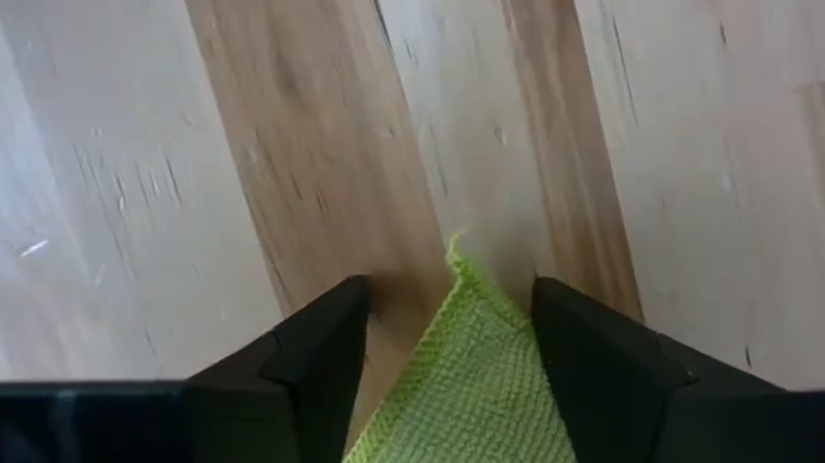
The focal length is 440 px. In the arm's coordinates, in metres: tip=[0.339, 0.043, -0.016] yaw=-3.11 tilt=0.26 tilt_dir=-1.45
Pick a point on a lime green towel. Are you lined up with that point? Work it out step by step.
Lime green towel: pixel (467, 410)
Spot straight below the gripper: (458, 298)
Gap right in the image ≈ 0.002 m
Gap up in the image ≈ -0.028 m
Image right, in the arm's axes = (cos(yaw), sin(yaw)) = (cos(-3.11), sin(-3.11)) = (-1.000, -0.032)
Image up, in the arm's axes = (-sin(yaw), cos(yaw)) = (0.032, -1.000)
Move = gap right · image right + gap up · image up = 0.002 · (-1.000, -0.032) + (-0.028) · (0.032, -1.000) = (-0.003, 0.028) m
New position = tip + move = (0.339, 0.043) + (-0.003, 0.028) = (0.336, 0.071) m
Distance to move = √((-0.003)² + 0.028²) = 0.028 m
Lined up (within 0.02 m)? 0.028 ≥ 0.02, so no
